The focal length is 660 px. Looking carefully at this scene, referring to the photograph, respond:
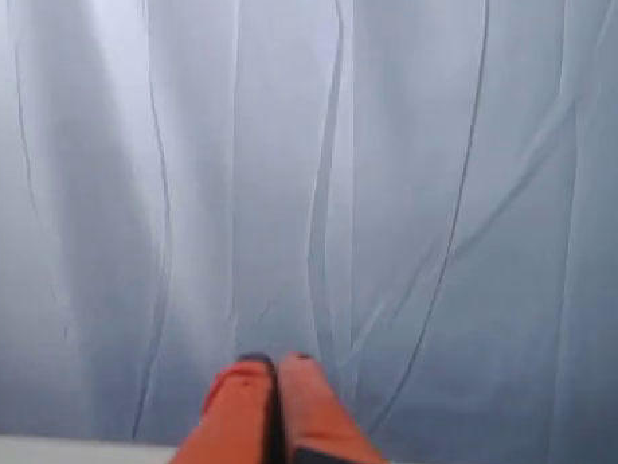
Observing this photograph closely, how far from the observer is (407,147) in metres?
0.782

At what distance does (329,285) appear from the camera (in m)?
0.816

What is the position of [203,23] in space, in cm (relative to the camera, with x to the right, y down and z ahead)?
(-12.0, -23.7, 74.5)

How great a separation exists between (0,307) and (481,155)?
601mm

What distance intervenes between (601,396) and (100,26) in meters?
0.749

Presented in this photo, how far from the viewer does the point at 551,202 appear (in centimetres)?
80.5

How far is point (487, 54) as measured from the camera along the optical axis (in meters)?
0.770

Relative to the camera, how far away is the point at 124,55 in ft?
2.453

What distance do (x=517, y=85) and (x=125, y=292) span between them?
523mm

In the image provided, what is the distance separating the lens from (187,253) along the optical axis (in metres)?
0.795

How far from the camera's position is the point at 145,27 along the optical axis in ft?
2.440

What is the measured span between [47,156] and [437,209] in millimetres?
465

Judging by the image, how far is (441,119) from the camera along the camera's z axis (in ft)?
2.557

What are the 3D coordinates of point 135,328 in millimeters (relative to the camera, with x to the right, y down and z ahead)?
(-214, 119, 805)

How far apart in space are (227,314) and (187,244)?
0.101 m

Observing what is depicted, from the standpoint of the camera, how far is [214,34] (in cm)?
74.7

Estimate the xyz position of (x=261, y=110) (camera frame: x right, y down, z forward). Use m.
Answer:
(-0.055, -0.140, 0.762)

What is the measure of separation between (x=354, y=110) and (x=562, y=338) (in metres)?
0.380
